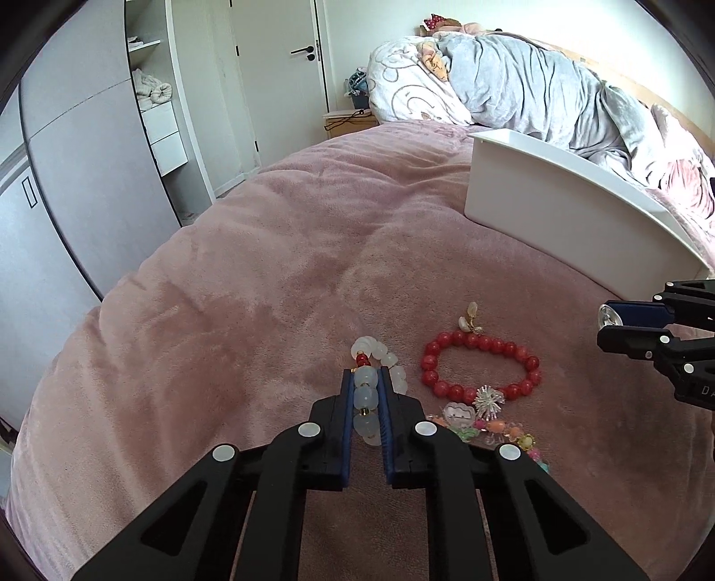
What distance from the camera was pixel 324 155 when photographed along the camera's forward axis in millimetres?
352

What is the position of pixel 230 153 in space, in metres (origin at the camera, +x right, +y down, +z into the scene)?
(-1.098, -1.315, 1.872)

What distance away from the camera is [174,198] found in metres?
1.39

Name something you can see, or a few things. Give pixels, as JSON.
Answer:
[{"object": "white bead bracelet", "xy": [368, 393]}]

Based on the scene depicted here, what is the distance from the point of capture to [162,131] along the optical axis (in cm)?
91.2

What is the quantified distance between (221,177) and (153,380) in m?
2.33

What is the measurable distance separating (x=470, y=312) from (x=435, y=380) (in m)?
0.06

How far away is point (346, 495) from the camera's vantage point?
4.30 inches

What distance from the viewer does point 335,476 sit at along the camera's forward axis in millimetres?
66

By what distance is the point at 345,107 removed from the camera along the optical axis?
143.6 centimetres

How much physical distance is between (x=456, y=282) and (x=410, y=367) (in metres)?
0.08

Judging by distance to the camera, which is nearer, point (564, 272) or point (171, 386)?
point (171, 386)

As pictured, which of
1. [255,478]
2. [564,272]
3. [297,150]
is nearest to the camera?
[255,478]

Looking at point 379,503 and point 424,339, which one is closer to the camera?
point 379,503

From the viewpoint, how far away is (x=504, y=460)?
2.42 inches

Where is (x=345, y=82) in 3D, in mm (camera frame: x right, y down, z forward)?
(-95, -1441, 1306)

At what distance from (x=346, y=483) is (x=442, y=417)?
0.282 ft

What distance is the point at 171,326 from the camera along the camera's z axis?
170 mm
